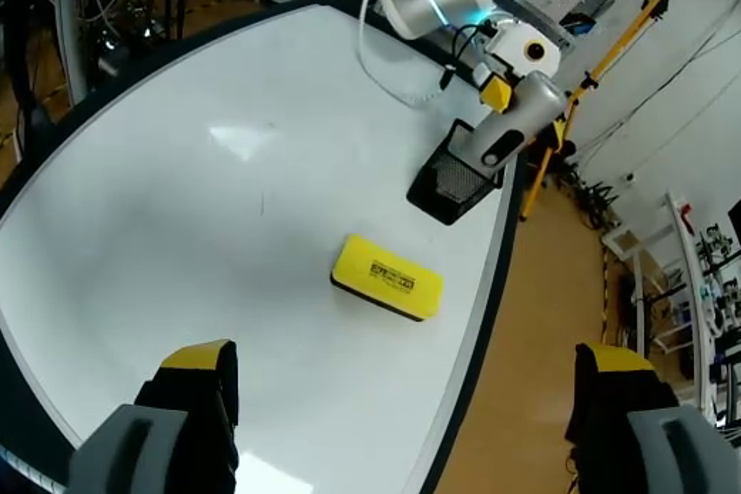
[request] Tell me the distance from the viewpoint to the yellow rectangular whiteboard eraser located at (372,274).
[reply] The range from the camera to the yellow rectangular whiteboard eraser located at (372,274) is 0.280 metres.
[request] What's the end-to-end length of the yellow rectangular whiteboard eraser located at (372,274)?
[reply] The real-world length of the yellow rectangular whiteboard eraser located at (372,274) comes to approximately 0.107 metres.
